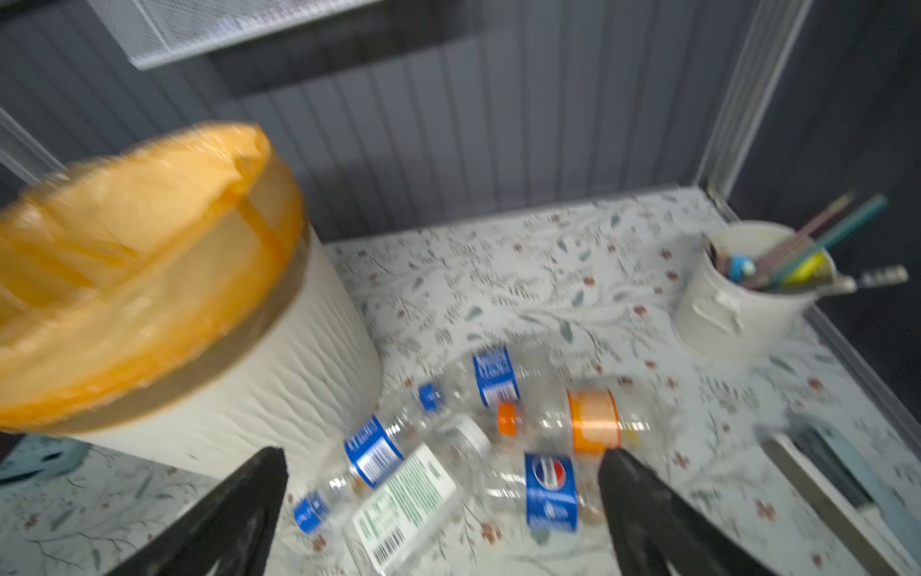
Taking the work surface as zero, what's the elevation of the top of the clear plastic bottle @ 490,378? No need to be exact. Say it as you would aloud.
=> Six centimetres.
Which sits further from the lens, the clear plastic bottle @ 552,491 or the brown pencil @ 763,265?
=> The brown pencil.
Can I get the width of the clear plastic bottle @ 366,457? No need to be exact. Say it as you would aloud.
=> Five centimetres.
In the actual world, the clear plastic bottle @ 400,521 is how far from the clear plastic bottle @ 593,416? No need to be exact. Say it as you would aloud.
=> Twenty centimetres.
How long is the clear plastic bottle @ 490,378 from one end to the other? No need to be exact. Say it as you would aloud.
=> Fifteen centimetres.
